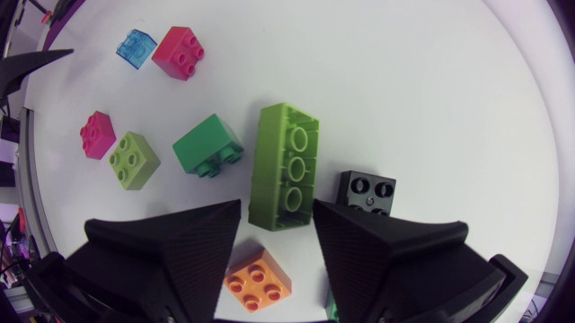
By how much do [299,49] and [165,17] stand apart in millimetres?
153

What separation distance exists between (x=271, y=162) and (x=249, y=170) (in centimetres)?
1.8

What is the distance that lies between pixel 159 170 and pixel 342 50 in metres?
0.169

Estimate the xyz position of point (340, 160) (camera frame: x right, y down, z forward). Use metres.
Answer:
(0.040, 0.006, 0.130)

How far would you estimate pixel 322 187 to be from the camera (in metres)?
0.128

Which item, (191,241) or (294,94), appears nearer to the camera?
(191,241)

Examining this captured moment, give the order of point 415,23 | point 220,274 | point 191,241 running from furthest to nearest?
point 415,23 → point 220,274 → point 191,241

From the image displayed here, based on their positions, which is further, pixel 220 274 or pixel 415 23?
pixel 415 23

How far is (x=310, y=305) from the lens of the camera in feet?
0.379

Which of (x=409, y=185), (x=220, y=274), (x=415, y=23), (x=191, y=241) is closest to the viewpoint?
(x=191, y=241)

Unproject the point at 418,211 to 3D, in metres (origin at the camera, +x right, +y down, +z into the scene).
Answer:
(0.102, 0.045, 0.122)

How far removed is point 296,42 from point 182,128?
10.9 cm

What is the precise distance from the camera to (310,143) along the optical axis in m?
0.143

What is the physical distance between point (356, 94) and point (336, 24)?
6.9 cm

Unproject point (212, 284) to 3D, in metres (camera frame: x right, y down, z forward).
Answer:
(-0.034, 0.068, 0.084)

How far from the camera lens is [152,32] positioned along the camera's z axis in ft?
0.515

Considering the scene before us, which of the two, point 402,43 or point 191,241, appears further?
point 402,43

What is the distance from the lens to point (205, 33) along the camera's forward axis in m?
0.151

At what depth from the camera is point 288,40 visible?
0.477ft

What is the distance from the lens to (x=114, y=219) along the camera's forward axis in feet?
0.427

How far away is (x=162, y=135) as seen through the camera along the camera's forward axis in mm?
138

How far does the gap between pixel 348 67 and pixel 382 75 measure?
0.094 ft

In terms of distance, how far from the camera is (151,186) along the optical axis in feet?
0.436
